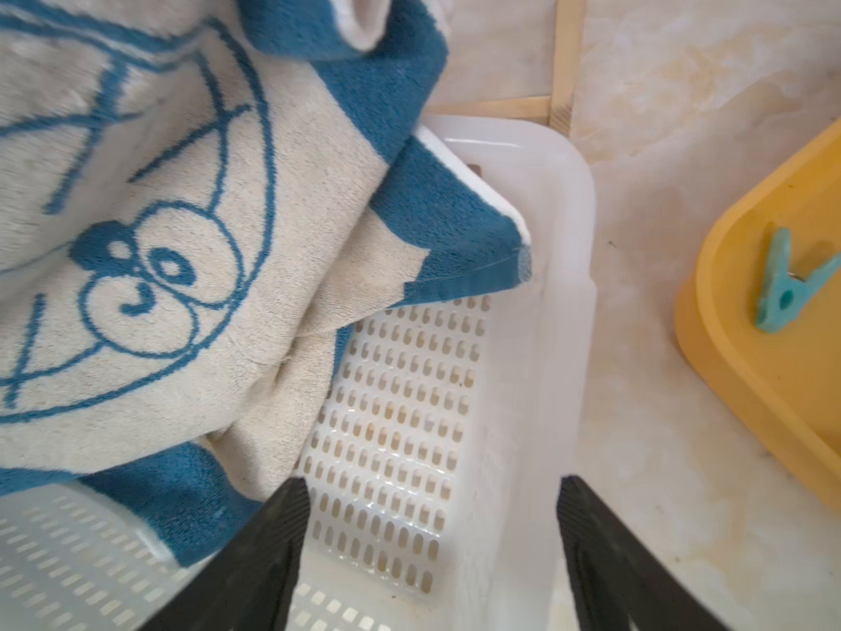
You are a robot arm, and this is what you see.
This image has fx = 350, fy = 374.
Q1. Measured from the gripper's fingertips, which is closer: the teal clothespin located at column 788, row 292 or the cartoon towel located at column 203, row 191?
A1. The cartoon towel.

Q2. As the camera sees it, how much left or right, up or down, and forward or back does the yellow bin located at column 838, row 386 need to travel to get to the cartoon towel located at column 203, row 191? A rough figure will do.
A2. Left: 29 centimetres, then up: 8 centimetres, then back: 5 centimetres.

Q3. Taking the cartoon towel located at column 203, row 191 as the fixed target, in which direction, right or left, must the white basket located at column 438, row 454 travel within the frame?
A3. Left.

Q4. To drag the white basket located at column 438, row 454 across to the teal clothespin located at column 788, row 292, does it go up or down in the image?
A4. Up.

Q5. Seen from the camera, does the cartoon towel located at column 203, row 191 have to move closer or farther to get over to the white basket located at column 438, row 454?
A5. Farther.

